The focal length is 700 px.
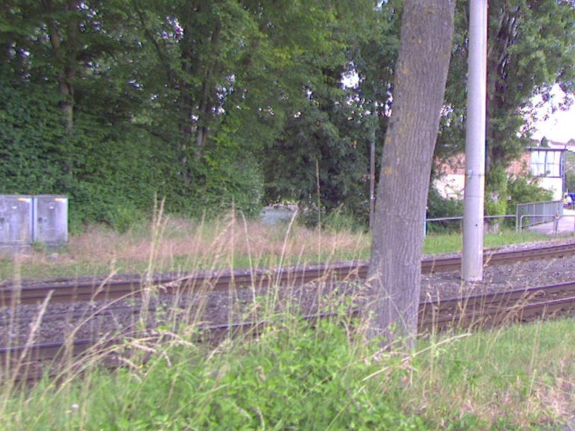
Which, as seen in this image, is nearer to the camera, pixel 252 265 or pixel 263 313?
pixel 263 313

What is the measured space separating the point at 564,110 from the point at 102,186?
69.9 feet

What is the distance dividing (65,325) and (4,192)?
7542mm

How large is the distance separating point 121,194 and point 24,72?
176 inches

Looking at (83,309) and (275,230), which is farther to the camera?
(275,230)

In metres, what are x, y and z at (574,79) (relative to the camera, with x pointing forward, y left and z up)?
(29.69, -12.62, 5.78)

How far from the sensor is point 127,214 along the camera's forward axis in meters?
18.4

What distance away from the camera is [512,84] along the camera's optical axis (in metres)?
27.5

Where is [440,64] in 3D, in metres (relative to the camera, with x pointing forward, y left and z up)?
(4.22, -0.94, 0.89)

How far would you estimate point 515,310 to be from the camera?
8.99m

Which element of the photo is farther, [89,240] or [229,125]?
[229,125]

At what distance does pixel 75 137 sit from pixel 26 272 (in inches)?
221

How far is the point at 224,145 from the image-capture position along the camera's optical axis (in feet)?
68.1

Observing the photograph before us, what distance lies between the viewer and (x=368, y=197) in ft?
102

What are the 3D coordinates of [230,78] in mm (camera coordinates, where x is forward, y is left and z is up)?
(19962, 1568, 3722)

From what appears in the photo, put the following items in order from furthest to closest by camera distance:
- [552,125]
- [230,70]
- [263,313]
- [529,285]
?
[552,125], [230,70], [529,285], [263,313]

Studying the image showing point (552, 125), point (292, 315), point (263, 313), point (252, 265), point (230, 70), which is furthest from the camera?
point (552, 125)

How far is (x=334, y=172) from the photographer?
32.2m

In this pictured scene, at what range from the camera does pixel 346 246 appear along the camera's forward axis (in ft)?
59.3

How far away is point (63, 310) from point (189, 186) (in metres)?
11.6

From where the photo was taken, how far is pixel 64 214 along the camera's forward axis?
617 inches

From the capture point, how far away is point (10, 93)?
1655cm

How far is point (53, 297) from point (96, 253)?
16.8 feet
